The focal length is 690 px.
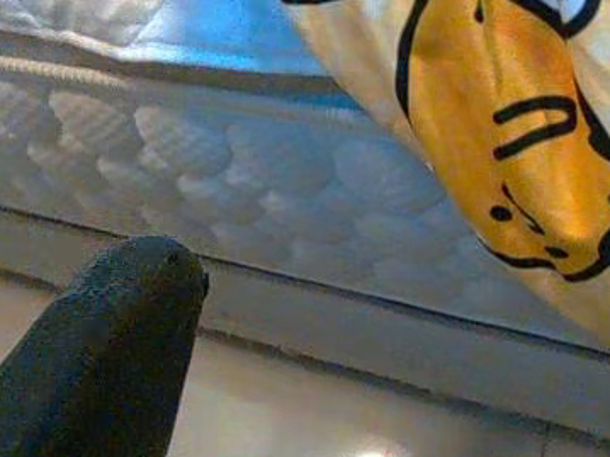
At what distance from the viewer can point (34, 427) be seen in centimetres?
6.4

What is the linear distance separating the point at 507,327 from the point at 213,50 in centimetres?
30.5

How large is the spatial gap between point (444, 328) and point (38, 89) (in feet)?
1.15

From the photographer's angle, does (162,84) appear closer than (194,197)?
Yes

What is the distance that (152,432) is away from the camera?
0.279 feet

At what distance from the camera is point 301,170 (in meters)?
0.42

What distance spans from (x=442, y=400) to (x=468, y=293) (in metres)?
0.29

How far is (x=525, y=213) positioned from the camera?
0.29 meters

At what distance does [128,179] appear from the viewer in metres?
0.54

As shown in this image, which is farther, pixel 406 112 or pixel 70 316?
pixel 406 112

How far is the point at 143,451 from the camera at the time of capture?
8.3 cm

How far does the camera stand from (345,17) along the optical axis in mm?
279

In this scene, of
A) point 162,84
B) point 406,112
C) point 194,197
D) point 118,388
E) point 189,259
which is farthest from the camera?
point 194,197

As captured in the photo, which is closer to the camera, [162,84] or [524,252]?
[524,252]

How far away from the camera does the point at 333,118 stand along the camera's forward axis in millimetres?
367

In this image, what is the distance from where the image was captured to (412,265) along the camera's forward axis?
482 mm

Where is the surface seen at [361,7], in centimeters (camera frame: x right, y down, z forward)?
(2.2, -8.7, 27.4)

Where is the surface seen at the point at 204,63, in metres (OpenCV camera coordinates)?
(-0.051, -0.085, 0.368)

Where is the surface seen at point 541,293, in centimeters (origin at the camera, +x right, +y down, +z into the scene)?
(11.3, 3.1, 32.7)

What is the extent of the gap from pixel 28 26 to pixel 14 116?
0.11m

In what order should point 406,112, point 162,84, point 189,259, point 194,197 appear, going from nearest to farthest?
1. point 189,259
2. point 406,112
3. point 162,84
4. point 194,197

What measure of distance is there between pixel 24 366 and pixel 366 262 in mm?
441

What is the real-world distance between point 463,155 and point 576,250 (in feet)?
0.20
